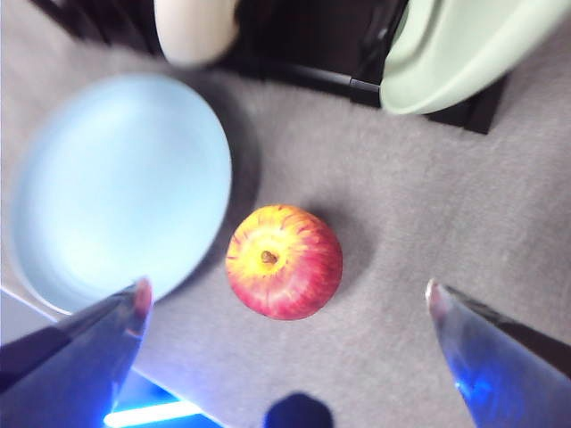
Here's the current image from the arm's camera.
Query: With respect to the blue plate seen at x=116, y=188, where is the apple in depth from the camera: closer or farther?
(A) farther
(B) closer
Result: (B)
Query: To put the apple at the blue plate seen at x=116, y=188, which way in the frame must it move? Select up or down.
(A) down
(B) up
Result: (B)
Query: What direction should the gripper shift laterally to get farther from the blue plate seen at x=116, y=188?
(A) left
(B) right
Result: (B)
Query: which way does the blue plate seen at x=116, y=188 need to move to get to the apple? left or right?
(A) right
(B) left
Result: (A)
